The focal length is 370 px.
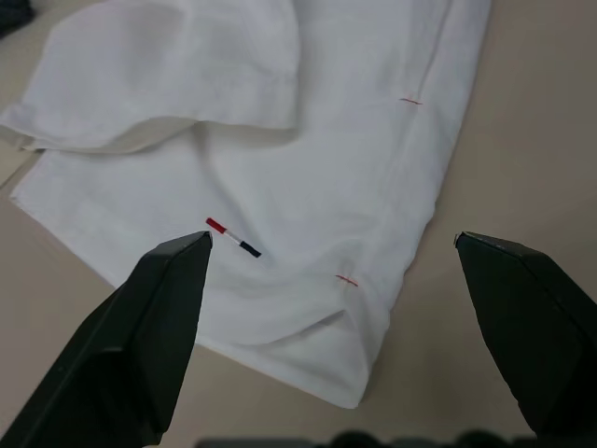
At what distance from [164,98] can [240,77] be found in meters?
0.050

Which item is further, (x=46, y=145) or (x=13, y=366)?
(x=46, y=145)

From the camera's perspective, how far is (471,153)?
17.2cm

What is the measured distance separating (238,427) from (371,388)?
0.180 ft

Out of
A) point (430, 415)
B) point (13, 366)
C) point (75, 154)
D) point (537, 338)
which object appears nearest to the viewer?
point (537, 338)

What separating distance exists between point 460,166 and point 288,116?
0.325 ft

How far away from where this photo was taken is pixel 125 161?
0.774 feet

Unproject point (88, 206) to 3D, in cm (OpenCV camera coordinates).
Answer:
(-13.1, -1.2, 22.8)

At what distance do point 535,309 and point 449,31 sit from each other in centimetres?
19.8

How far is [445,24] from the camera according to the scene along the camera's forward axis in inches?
8.50

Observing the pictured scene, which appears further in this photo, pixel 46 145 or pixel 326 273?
pixel 46 145

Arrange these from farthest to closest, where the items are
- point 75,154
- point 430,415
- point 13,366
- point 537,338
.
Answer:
point 75,154 → point 13,366 → point 430,415 → point 537,338

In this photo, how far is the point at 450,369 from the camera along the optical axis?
0.420 feet

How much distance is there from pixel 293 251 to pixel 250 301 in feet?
0.098

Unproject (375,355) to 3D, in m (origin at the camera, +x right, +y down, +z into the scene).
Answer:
(0.029, 0.049, 0.140)

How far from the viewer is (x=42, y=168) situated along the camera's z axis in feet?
0.831

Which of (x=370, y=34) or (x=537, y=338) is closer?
(x=537, y=338)

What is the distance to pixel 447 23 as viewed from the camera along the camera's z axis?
0.708ft

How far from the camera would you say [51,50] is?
28.0 centimetres

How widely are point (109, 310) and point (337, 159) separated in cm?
14.7

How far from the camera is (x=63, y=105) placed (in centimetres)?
26.8

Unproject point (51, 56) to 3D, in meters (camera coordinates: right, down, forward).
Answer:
(-0.189, -0.130, 0.279)

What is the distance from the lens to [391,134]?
0.189 meters
